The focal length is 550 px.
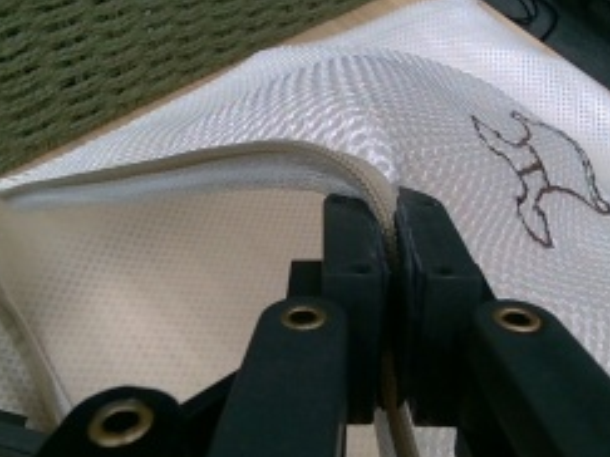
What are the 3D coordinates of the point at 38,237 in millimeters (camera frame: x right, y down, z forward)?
(-126, 4, 264)

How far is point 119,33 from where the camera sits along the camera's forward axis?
279 millimetres

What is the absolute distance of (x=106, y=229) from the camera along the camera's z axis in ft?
0.91

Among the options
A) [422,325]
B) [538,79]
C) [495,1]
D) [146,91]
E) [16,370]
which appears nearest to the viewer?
[422,325]

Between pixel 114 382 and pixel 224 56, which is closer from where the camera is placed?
pixel 114 382

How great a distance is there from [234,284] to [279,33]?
0.19 m

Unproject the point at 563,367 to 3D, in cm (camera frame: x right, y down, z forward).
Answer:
(3.0, 1.6, 6.2)

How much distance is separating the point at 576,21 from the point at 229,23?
158.2 cm

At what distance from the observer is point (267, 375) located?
0.06 m

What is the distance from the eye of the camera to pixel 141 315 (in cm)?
26.0

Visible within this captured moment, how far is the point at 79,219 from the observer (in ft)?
0.91

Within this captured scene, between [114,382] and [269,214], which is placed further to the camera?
[269,214]

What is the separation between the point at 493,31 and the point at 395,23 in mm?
74

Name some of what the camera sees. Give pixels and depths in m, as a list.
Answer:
- green woven basket [111, 51]: 0.284 m

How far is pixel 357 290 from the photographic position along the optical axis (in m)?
0.08

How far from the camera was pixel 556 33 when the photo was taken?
4.995ft

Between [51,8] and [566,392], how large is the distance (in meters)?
0.26

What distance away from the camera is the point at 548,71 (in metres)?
0.38
